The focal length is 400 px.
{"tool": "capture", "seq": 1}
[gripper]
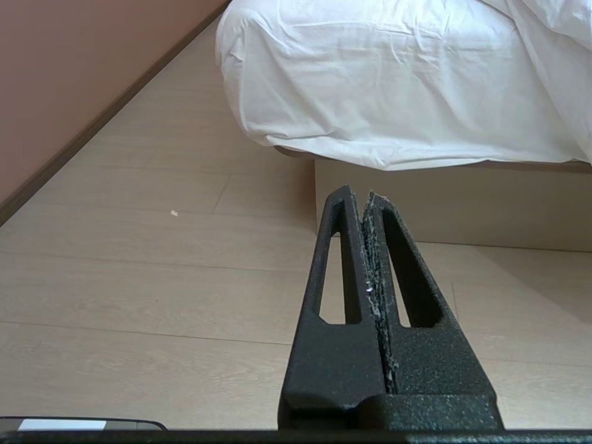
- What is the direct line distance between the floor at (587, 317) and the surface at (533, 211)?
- The distance is about 26 cm.
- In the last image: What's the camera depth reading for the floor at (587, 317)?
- That's 81 cm.
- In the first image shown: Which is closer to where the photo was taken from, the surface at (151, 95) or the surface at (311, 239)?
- The surface at (311, 239) is closer.
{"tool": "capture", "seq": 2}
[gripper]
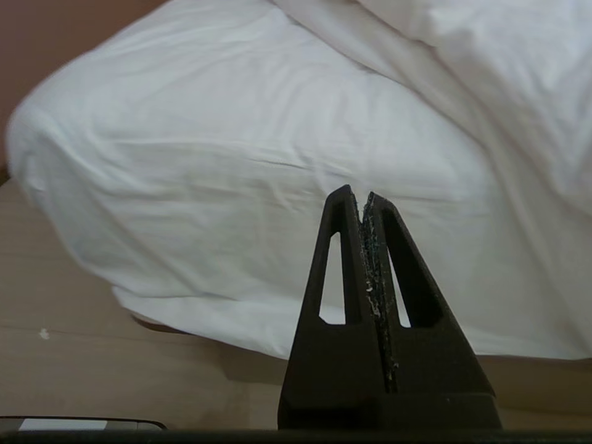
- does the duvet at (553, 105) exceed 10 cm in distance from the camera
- Yes.
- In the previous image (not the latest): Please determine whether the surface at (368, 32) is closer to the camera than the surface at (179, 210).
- Yes.
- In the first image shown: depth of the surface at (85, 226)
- Looks like 113 cm.
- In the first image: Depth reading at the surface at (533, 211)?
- Around 88 cm.
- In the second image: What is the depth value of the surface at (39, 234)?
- Roughly 110 cm from the viewpoint.
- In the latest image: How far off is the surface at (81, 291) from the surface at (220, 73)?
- Close to 72 cm.
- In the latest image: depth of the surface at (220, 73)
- It's roughly 44 cm from the lens.
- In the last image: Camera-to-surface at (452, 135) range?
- That's 35 cm.
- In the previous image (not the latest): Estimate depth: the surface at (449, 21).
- Around 64 cm.
